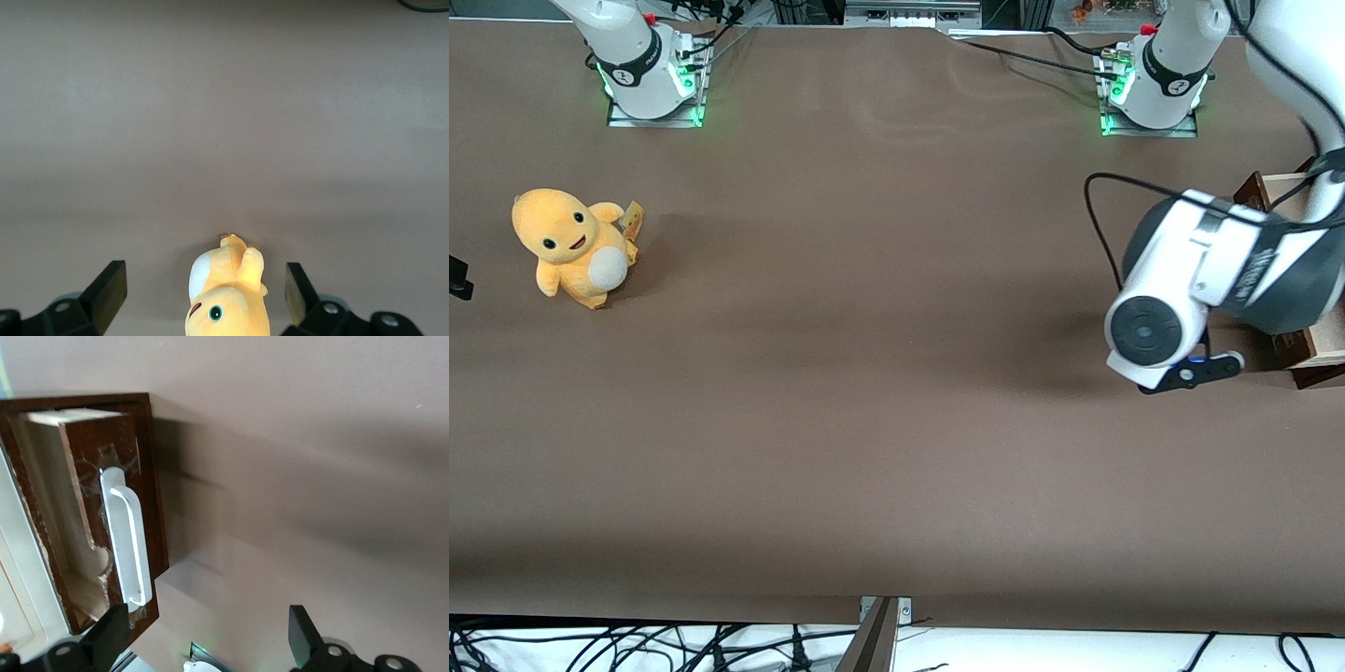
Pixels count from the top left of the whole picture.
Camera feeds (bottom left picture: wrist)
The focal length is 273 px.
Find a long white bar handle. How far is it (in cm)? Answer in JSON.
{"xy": [126, 542], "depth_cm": 34.2}
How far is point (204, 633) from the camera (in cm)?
61.6
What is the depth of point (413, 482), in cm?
27.5
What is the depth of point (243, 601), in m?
0.497
